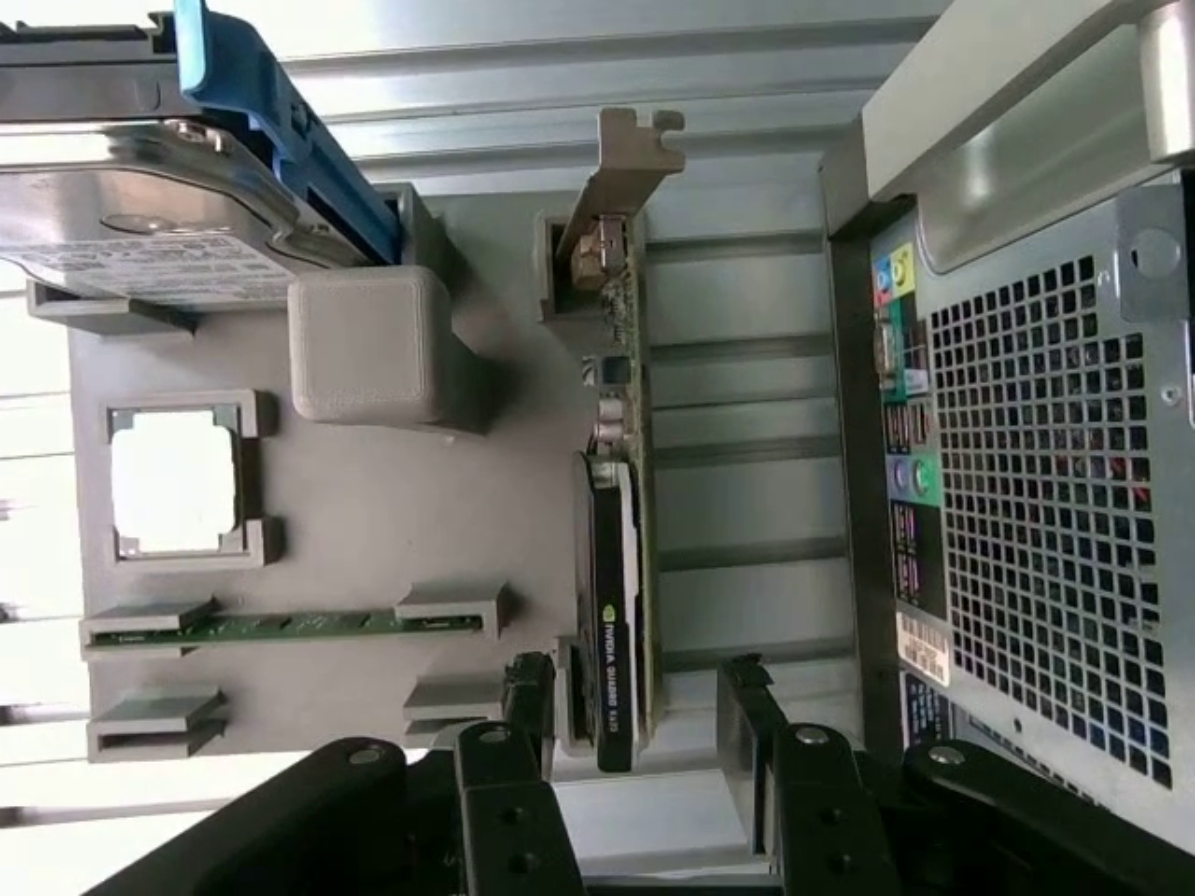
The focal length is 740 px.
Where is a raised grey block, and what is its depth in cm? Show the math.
Pixel: (365, 344)
Edges: (379, 266), (387, 427)
Size in pixels = sqrt((387 - 379)**2 + (427 - 266)**2) = 161 px
Actual size ~ 3.0 cm
Depth = focal length * actual size / size in pixels = 740 * 3.0 / 161 = 13.8 cm
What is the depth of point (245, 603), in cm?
27.7
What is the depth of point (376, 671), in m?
0.28
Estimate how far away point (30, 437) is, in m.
0.28
